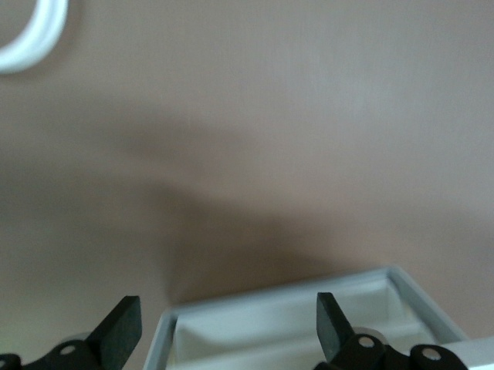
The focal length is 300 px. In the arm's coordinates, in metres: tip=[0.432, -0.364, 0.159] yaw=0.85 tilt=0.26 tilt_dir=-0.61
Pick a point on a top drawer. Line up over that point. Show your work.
Top drawer: pixel (285, 324)
Where the gripper would land: (234, 194)
Gap right in the image ~ 0.054 m
Gap up in the image ~ -0.149 m
Image right, in the arm's axes = (cos(yaw), sin(yaw)) = (cos(0.85), sin(0.85)) = (0.660, 0.751)
Image up, in the arm's axes = (-sin(yaw), cos(yaw)) = (-0.751, 0.660)
Move = gap right * image right + gap up * image up = 0.054 * (0.660, 0.751) + (-0.149) * (-0.751, 0.660) = (0.148, -0.058) m
Target = tip + move = (0.432, -0.364) + (0.148, -0.058) = (0.580, -0.422) m
Distance to move = sqrt(0.148**2 + (-0.058)**2) = 0.159 m
Lined up already (within 0.02 m)? 0.159 >= 0.02, so no
